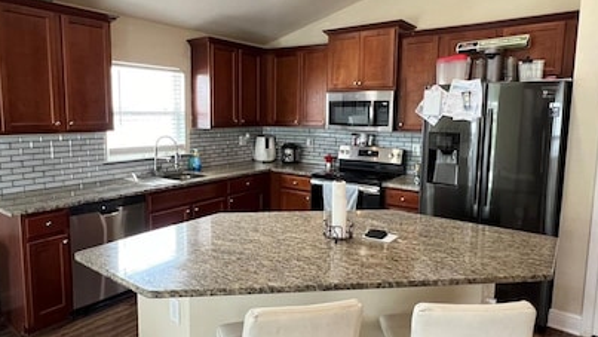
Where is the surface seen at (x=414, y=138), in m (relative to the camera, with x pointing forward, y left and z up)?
(4.33, -1.18, 0.31)

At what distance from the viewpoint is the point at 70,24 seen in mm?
2946

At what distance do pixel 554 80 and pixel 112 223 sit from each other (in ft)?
10.9

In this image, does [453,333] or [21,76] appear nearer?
[453,333]

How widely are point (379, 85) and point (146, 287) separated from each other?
3.17 meters

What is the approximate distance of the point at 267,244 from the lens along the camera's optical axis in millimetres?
1940

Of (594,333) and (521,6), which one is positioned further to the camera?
(521,6)

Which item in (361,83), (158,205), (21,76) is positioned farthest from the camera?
(361,83)

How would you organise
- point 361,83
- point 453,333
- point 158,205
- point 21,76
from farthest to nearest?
point 361,83 → point 158,205 → point 21,76 → point 453,333

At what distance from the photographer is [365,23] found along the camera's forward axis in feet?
14.6

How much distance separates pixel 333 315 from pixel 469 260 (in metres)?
0.75

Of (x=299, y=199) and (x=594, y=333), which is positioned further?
(x=299, y=199)

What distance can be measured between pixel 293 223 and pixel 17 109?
2.09 meters

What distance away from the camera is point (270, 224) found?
7.46 feet

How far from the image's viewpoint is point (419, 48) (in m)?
3.90

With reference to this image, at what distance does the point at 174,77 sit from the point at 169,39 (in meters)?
0.40

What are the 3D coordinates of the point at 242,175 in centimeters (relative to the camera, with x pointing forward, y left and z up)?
(432, 60, -8)

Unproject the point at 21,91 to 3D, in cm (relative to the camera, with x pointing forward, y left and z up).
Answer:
(274, 194, 54)

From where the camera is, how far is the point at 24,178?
10.1ft

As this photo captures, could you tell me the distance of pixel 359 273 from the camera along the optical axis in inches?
63.4

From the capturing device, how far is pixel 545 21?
3.33 meters

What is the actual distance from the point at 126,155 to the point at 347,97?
7.46ft

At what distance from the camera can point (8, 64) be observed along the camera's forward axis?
2650 mm
